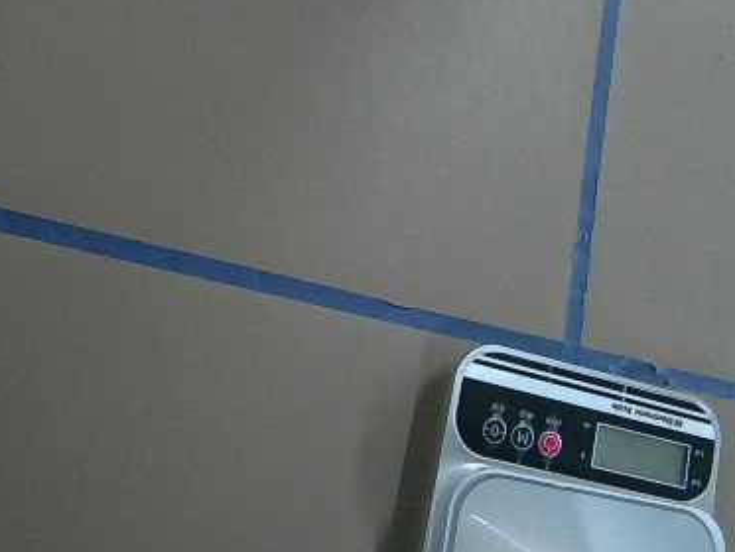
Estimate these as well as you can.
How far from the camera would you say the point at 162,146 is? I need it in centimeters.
40.9 centimeters
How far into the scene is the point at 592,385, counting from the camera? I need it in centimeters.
44.9 centimeters
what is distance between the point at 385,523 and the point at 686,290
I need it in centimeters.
20.6 centimeters
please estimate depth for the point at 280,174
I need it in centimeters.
42.6 centimeters
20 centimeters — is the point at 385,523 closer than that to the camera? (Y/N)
N
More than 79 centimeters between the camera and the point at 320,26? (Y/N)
N
